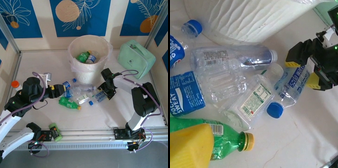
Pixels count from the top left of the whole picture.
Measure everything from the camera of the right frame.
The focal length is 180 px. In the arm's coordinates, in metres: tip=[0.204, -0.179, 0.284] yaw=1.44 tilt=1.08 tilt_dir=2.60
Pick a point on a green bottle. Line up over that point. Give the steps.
Green bottle: pixel (224, 139)
Spot straight below the gripper: (179, 153)
Offset right in the picture: about 0.048 m
Offset up in the picture: about 0.018 m
Picture right, in the arm's axes = (cos(yaw), sin(yaw)) = (cos(1.44), sin(1.44)) = (0.130, 0.991)
Picture up, in the arm's axes = (-sin(yaw), cos(yaw)) = (-0.991, 0.130)
Move = offset right * picture right + offset up * picture up = 0.048 * (0.130, 0.991) + 0.018 * (-0.991, 0.130) = (-0.012, 0.050) m
Target = tip + move = (0.204, -0.179) + (-0.012, 0.050) = (0.192, -0.129) m
Length of the move = sqrt((-0.012)^2 + 0.050^2) = 0.051 m
Lined up before the move (within 0.02 m)? 0.051 >= 0.02, so no
